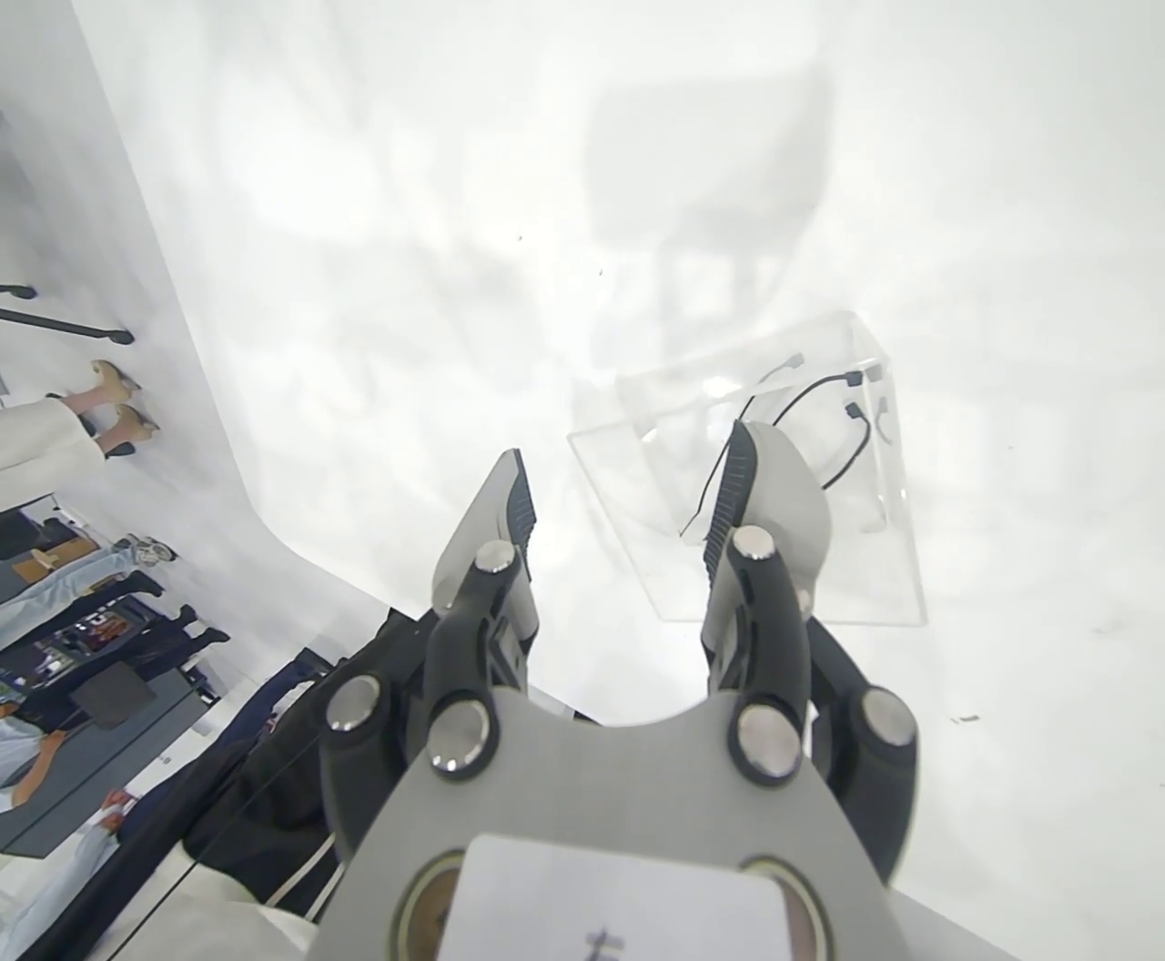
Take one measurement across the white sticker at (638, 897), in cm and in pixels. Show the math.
Real span ≈ 3.7 cm
Edge pixels: (454, 897), (782, 897)
Apparent span = 782 - 454 = 328 px
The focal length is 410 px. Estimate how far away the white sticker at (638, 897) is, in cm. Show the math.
Distance = focal length × real span / apparent span = 410 × 3.7 / 328 = 4.6 cm
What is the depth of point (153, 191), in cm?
19.1
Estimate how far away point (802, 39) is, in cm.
10.0
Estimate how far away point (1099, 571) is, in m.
0.14
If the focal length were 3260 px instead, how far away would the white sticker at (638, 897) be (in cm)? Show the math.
Distance = focal length × real span / apparent span = 3260 × 3.7 / 328 = 36.8 cm
